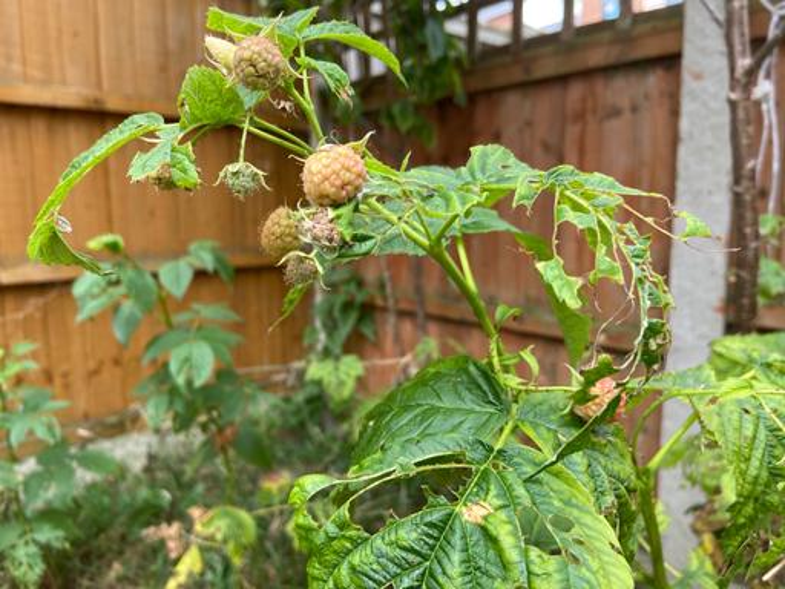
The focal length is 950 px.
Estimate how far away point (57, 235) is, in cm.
29.1
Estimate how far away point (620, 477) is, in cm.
29.5
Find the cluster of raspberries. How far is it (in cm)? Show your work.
Location: (316, 172)
Edge pixels: (246, 40), (316, 276)
Span in the image = sqrt((316 - 246)**2 + (276 - 40)**2) = 246 px
Physical span ~ 7.2 cm
Depth = focal length * physical span / span in the image = 950 * 7.2 / 246 = 27.8 cm
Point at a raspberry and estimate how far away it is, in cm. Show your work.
Location: (333, 175)
Edge pixels: (305, 194), (361, 157)
Span in the image = sqrt((361 - 305)**2 + (194 - 157)**2) = 67 px
Physical span ~ 1.9 cm
Depth = focal length * physical span / span in the image = 950 * 1.9 / 67 = 26.9 cm
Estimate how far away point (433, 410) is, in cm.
31.1
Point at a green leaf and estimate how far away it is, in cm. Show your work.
Location: (69, 178)
Edge pixels: (36, 259), (134, 115)
Span in the image = sqrt((134 - 36)**2 + (259 - 115)**2) = 174 px
Physical span ~ 5.3 cm
Depth = focal length * physical span / span in the image = 950 * 5.3 / 174 = 28.9 cm
